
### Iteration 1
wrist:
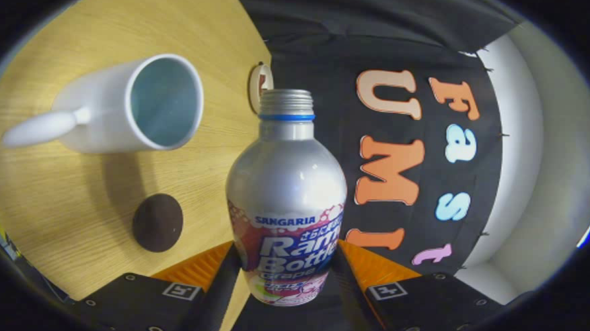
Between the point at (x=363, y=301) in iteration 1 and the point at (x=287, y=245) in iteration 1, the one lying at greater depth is the point at (x=287, y=245) in iteration 1.

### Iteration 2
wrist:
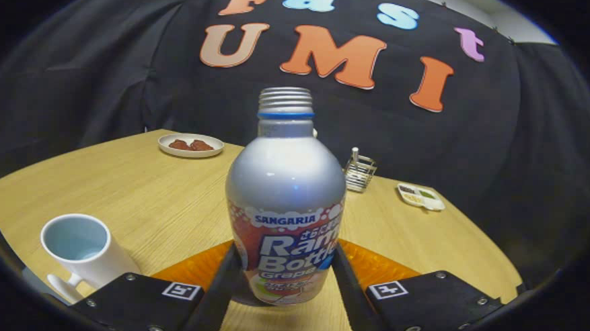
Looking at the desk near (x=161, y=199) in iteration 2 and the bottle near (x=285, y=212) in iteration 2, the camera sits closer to the bottle.

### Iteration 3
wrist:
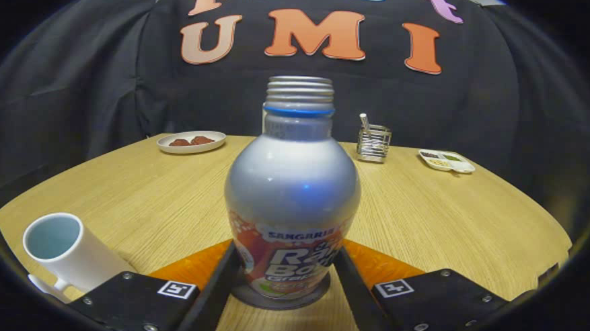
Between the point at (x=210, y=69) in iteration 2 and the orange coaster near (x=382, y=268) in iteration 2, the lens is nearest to the orange coaster near (x=382, y=268) in iteration 2.
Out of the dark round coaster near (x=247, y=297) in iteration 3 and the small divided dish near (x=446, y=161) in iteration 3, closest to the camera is the dark round coaster.
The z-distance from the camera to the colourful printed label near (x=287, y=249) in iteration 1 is 103 mm.
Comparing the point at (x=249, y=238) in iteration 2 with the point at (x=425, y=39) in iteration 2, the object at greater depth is the point at (x=425, y=39) in iteration 2.
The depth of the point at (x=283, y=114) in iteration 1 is 97 mm.
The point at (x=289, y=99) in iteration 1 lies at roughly 96 mm from the camera.
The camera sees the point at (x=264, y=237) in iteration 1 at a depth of 101 mm.
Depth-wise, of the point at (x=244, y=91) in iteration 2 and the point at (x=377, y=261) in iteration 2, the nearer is the point at (x=377, y=261) in iteration 2.
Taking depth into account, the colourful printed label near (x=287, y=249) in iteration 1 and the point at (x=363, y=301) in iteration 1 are 49 mm apart.
